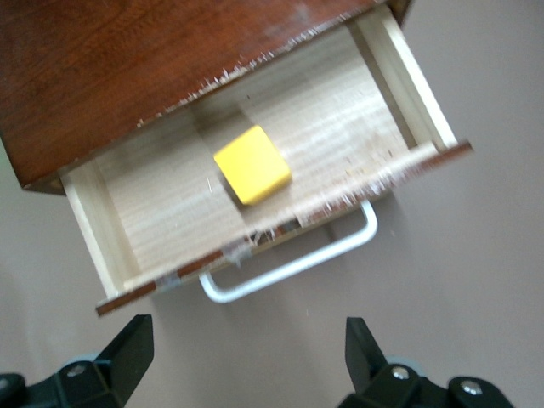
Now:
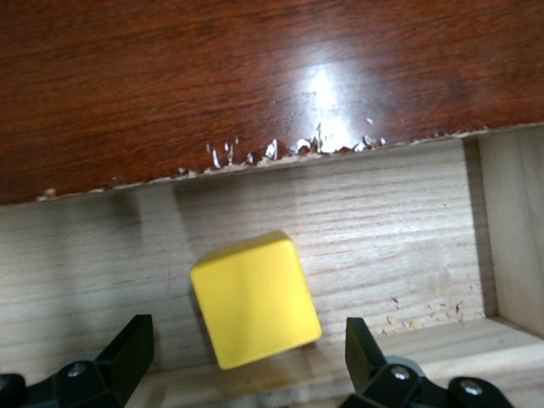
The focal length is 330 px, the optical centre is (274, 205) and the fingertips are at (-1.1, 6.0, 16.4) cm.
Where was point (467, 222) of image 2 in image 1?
[378, 98]
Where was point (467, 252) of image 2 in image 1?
[385, 117]
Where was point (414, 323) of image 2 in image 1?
[365, 171]
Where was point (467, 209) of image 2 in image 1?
[376, 91]
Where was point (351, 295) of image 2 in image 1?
[319, 164]
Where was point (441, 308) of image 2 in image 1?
[380, 156]
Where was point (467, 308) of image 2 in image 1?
[396, 151]
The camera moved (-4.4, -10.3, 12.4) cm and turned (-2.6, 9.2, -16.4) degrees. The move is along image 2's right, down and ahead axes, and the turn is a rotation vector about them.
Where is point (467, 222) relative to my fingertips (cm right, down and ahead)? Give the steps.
Match in image 1: (378, 98)
Lens distortion: small
With the camera's turn undone = (378, 98) rotated by (2.6, -9.2, 16.4) degrees = (351, 112)
Parallax in x = 351 − 467 = -116 px
Pixels from centre = 351 − 274 = 77 px
Depth = (focal length × move right − pixels from centre × move ahead) ÷ parallax = (330 × (-4.4) − 77 × 12.4) ÷ (-116) = (-1452 − 954.8) ÷ (-116) = -2406.8 ÷ (-116) = 20.7 cm
Right of the camera = (x − centre x) × depth ÷ focal length = (467 − 274) × 20.7 ÷ 330 = 12.1 cm
Down from the camera = (y − centre y) × depth ÷ focal length = (222 − 205) × 20.7 ÷ 330 = 1.1 cm
Offset = (right, down, depth) − fingertips = (12.1, 1.1, 20.7) − (-1.1, 6.0, 16.4) = (13.2, -4.9, 4.3) cm
If I closed now, would that point be between the fingertips? no
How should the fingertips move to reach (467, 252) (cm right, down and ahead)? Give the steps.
Match in image 1: (385, 117)
Lens distortion: small
With the camera's turn undone = (385, 117) rotated by (2.6, -9.2, 16.4) degrees = (351, 132)
Parallax in y = 132 − 252 = -120 px
Pixels from centre = 132 − 205 = -73 px
Depth = (focal length × move down − pixels from centre × move ahead) ÷ parallax = (330 × (-10.3) − (-73) × 12.4) ÷ (-120) = (-3399 − (-905.2)) ÷ (-120) = -2493.8 ÷ (-120) = 20.8 cm
Right of the camera = (x − centre x) × depth ÷ focal length = (467 − 274) × 20.8 ÷ 330 = 12.2 cm
Down from the camera = (y − centre y) × depth ÷ focal length = (252 − 205) × 20.8 ÷ 330 = 3.0 cm
Offset = (right, down, depth) − fingertips = (12.2, 3.0, 20.8) − (-1.1, 6.0, 16.4) = (13.3, -3.0, 4.4) cm
If I closed now, would that point be between the fingertips? no
